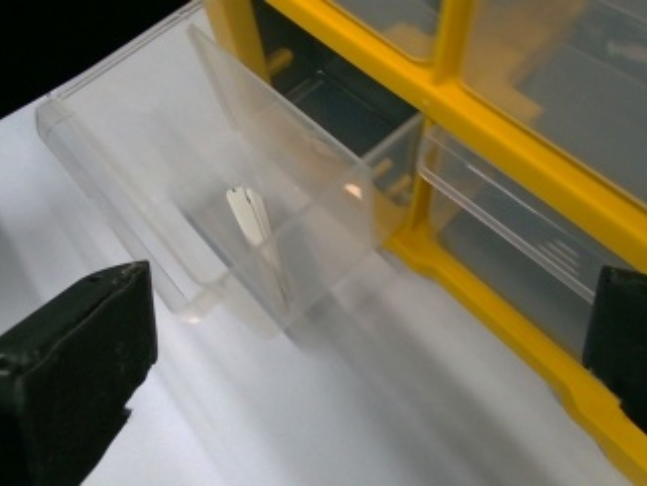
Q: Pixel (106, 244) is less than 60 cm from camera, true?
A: Yes.
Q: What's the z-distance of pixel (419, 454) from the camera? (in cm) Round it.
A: About 20 cm.
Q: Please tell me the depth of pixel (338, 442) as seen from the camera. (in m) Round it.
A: About 0.21 m.
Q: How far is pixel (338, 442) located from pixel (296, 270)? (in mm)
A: About 92 mm.
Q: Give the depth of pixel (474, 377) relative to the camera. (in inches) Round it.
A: About 8 in.
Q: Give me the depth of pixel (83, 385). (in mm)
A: About 65 mm.
